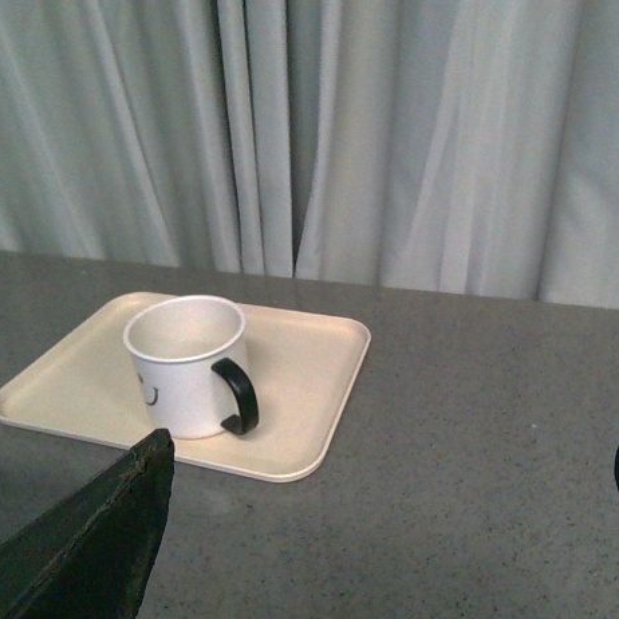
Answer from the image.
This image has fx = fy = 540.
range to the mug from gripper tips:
41.2 cm.
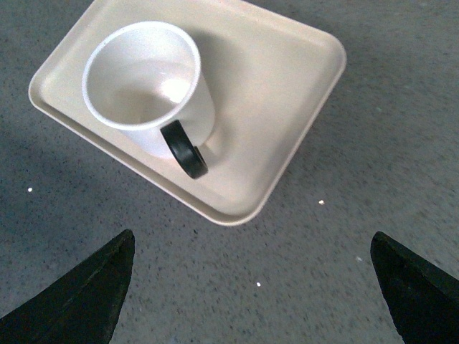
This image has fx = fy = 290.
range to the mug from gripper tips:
24.6 cm.
